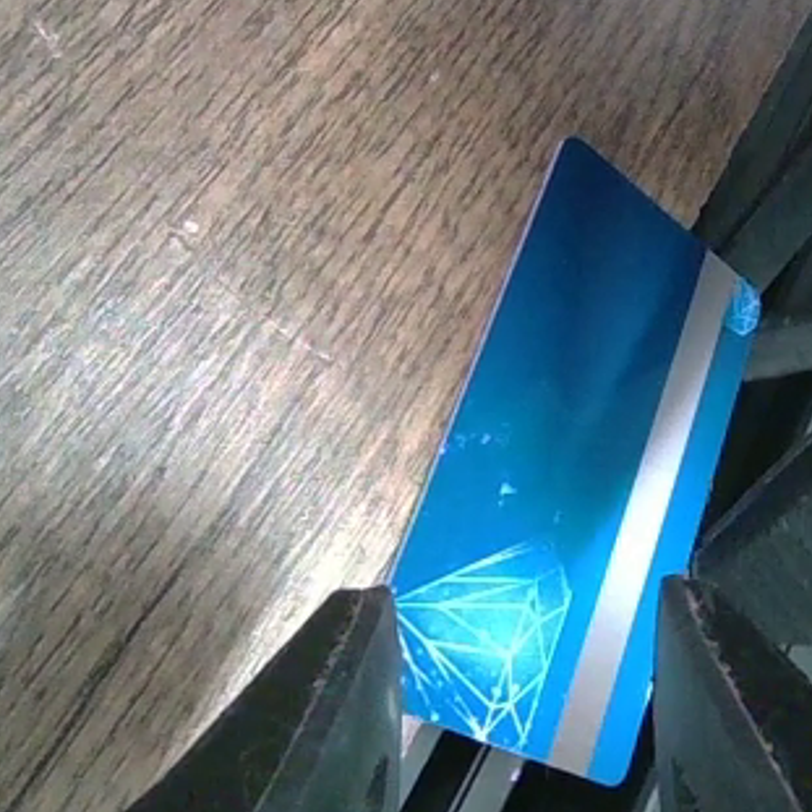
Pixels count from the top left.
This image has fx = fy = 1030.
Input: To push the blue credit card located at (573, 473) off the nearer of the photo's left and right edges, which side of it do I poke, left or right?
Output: Left.
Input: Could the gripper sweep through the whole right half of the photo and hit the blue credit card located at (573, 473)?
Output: Yes.
